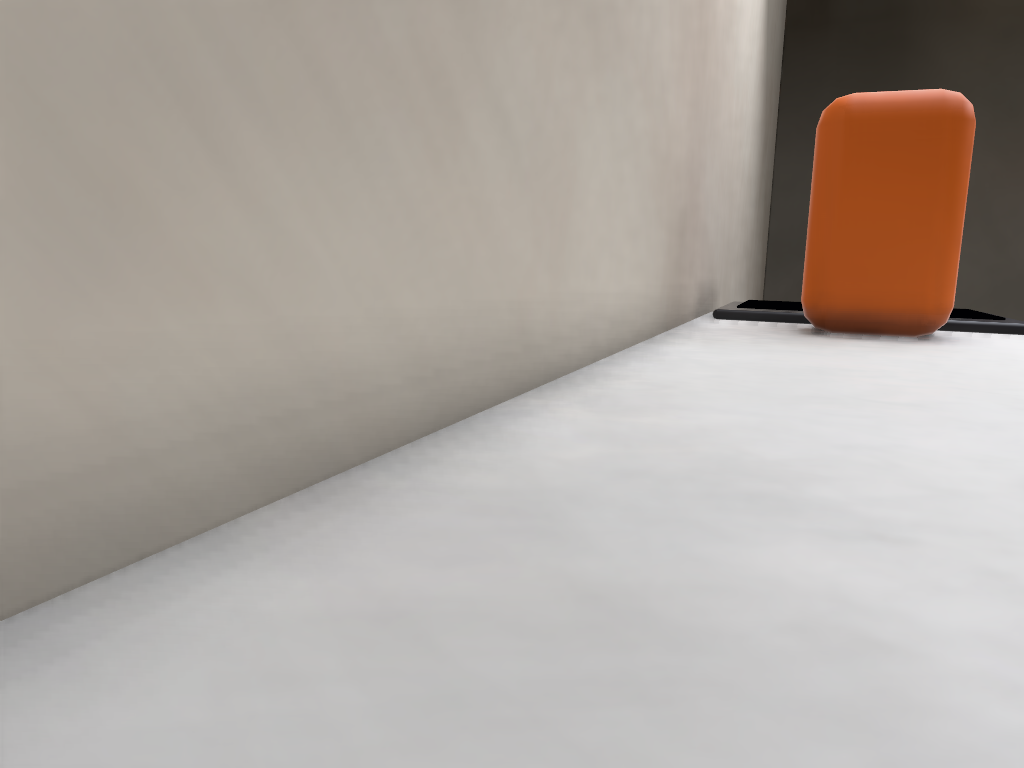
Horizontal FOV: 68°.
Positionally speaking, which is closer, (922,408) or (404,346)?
(404,346)

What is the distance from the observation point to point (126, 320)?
14.0cm

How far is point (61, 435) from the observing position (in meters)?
0.130

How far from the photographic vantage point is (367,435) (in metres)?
0.223

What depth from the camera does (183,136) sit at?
0.490 feet

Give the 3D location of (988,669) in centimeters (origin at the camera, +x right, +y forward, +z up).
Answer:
(7.2, 11.3, -4.3)

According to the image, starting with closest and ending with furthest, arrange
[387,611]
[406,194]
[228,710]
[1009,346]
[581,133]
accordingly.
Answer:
[228,710] < [387,611] < [406,194] < [581,133] < [1009,346]

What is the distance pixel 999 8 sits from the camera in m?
3.005

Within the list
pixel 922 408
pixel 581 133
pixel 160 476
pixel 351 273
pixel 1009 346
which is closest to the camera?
pixel 160 476

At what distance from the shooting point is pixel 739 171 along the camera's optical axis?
125.3 centimetres

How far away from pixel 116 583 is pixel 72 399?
0.034m

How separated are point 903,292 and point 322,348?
0.622 meters

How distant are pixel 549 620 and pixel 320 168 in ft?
0.418

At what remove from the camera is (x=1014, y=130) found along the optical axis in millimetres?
3043

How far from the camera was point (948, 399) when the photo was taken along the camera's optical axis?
35.7cm

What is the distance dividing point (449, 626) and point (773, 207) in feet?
11.794

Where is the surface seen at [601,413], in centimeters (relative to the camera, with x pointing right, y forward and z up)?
(3.6, 30.0, -1.2)

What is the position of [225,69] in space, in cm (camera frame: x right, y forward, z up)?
(-6.0, 15.8, 6.6)

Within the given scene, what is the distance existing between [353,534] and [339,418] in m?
0.054

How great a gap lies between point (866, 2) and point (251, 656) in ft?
12.439

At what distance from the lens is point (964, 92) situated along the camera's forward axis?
3.087 m

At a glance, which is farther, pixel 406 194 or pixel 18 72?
pixel 406 194

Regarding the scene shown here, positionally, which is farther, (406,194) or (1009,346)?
(1009,346)
